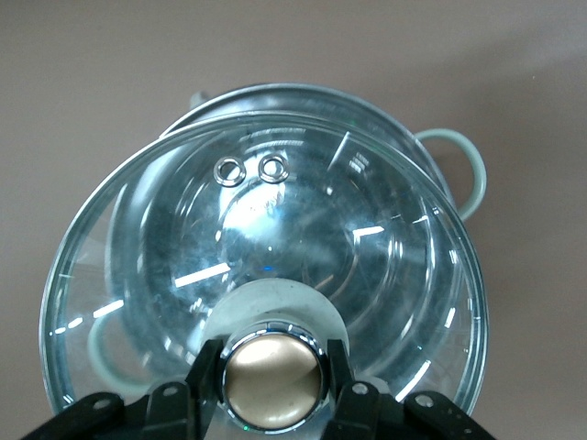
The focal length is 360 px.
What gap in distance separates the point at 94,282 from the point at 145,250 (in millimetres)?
30

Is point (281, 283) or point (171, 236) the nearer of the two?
point (281, 283)

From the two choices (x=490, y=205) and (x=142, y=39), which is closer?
(x=142, y=39)

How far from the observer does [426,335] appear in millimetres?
198

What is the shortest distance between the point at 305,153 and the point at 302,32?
234 millimetres

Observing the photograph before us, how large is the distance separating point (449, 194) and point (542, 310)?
0.294m

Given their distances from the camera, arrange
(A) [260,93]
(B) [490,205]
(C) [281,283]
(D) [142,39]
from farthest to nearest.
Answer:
(B) [490,205] > (D) [142,39] > (A) [260,93] > (C) [281,283]

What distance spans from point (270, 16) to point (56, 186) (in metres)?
0.274

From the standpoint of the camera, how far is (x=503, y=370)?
0.391 metres

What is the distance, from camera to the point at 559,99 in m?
0.371

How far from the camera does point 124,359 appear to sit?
0.191m

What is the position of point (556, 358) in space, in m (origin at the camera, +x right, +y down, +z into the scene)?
(0.289, 0.150, 0.392)

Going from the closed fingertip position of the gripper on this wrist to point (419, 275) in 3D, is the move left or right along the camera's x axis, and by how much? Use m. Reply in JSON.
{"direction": "right", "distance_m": 0.078}

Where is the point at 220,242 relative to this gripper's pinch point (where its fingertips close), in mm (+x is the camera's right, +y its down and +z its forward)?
(-30, -52, 26)

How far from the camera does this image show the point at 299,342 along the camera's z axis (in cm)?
13.7

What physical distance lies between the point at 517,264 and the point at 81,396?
1.335 feet

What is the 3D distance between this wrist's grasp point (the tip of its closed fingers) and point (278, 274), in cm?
4.7

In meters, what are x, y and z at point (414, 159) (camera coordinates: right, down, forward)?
(0.063, -0.035, 0.189)

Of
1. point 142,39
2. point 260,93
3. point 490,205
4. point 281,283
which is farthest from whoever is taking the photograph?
point 490,205

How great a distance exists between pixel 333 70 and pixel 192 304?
27.6 cm

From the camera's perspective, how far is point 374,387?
117mm

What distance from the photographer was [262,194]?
0.186 meters

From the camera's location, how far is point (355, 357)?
200mm

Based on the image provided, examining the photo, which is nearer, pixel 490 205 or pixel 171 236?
pixel 171 236

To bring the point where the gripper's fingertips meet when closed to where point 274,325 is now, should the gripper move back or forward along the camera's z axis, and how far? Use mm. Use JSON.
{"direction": "back", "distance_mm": 25}

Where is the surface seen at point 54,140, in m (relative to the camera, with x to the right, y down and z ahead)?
(-0.240, -0.083, 0.350)

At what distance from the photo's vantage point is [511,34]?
36.3 cm
